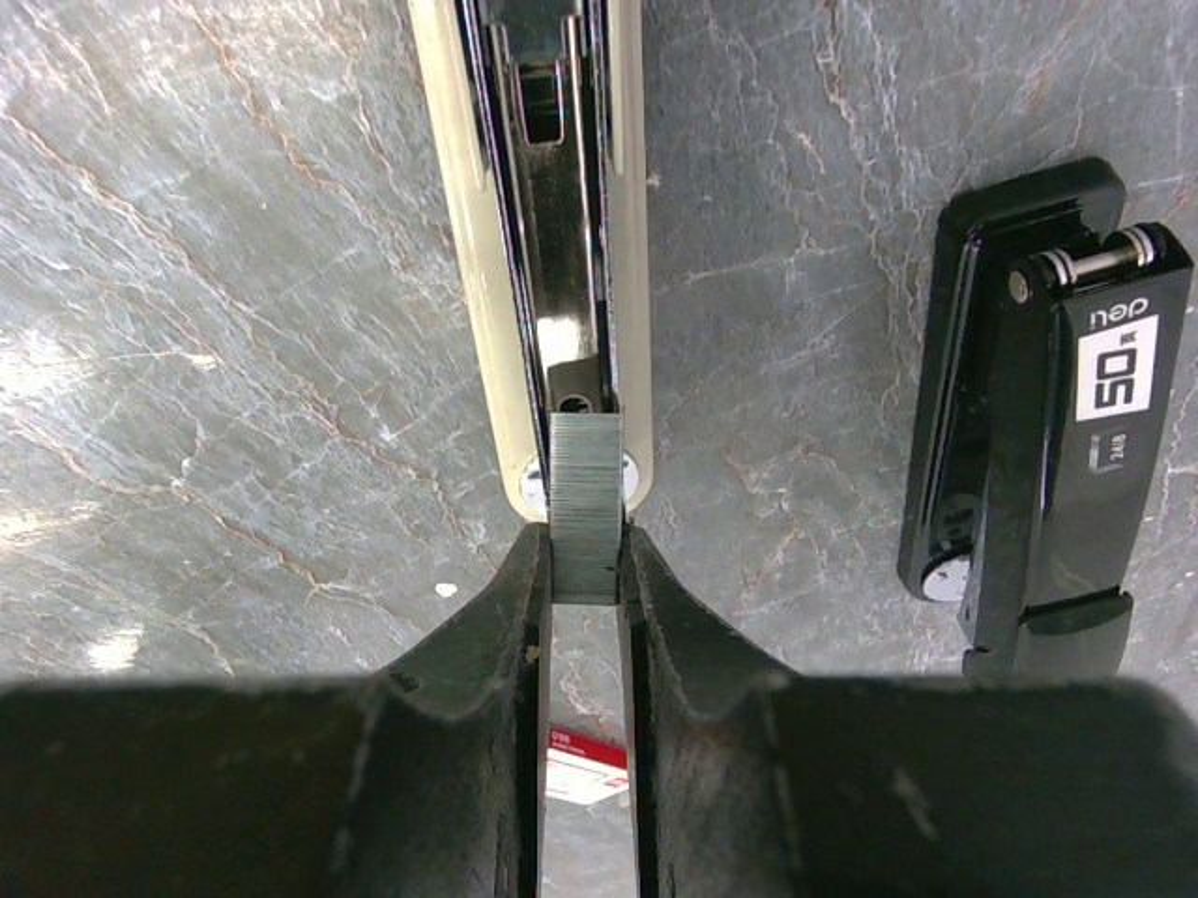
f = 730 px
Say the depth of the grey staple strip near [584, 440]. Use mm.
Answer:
Somewhere near 129 mm.
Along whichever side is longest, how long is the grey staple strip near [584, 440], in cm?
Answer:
Estimated 3.5 cm.
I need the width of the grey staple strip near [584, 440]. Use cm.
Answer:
Something like 1.3 cm.
